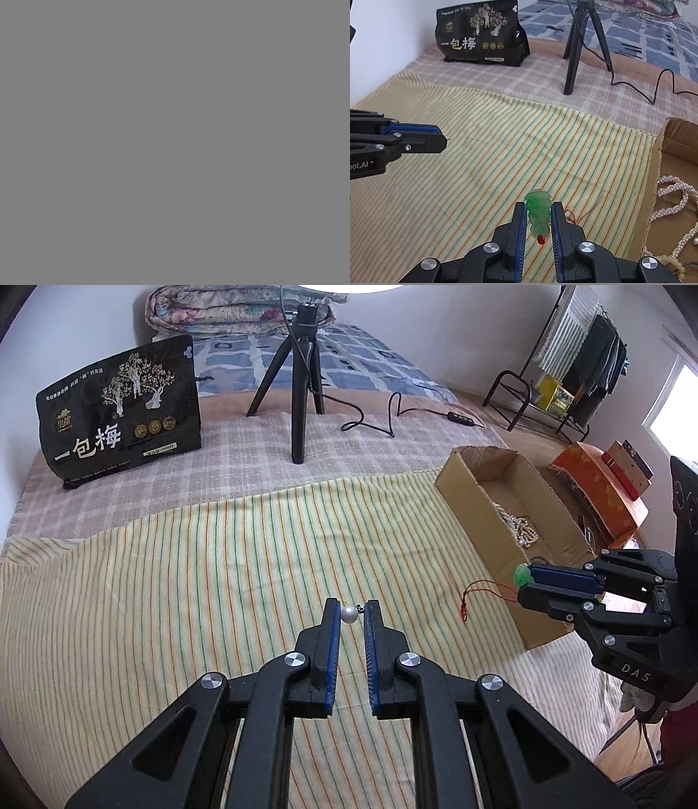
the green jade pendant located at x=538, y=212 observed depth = 11.6 cm
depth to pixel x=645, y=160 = 23.9 cm
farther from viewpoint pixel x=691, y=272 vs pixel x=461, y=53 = pixel x=461, y=53
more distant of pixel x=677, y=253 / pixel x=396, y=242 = pixel x=396, y=242
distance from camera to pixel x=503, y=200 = 22.8 cm
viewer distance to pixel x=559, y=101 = 33.2 cm
